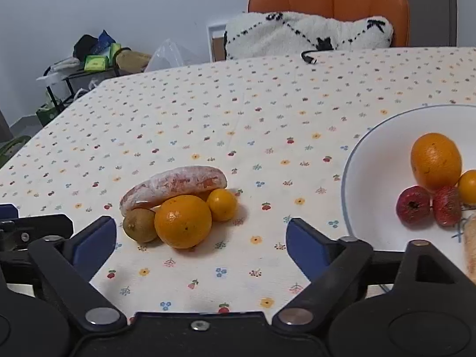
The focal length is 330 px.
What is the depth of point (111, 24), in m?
1.894
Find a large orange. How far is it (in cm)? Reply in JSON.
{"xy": [437, 164], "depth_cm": 17.6}
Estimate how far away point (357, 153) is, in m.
0.206
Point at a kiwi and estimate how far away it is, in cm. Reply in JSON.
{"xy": [137, 224], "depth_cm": 23.0}
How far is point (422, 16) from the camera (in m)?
1.331
